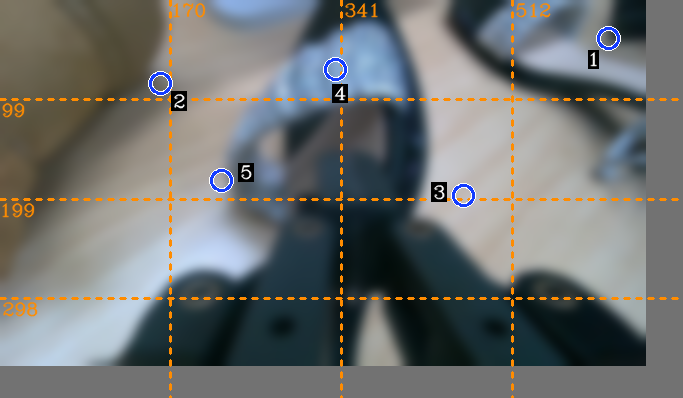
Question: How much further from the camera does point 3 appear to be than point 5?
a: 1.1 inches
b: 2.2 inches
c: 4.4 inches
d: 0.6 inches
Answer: a: 1.1 inches

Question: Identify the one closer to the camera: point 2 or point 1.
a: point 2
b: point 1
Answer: a: point 2

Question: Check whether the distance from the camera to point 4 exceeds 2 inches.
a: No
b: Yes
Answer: b: Yes

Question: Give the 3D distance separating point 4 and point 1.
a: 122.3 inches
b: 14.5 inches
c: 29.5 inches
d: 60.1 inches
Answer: b: 14.5 inches

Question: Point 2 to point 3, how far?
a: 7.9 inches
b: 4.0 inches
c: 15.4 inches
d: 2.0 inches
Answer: a: 7.9 inches

